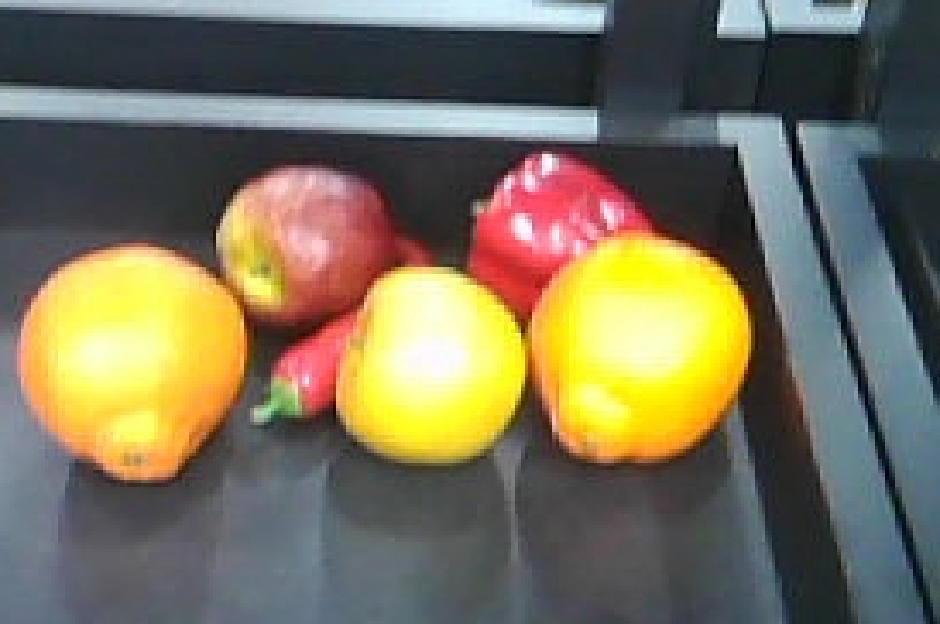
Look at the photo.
Q1. If you were aiming the camera, would you swing it right or left to put the orange seen at <135, 334> dead centre?
A1. left

Q2. If you read the photo like a line of Hebrew text, does the orange seen at <135, 334> come before or after the middle?
A2. after

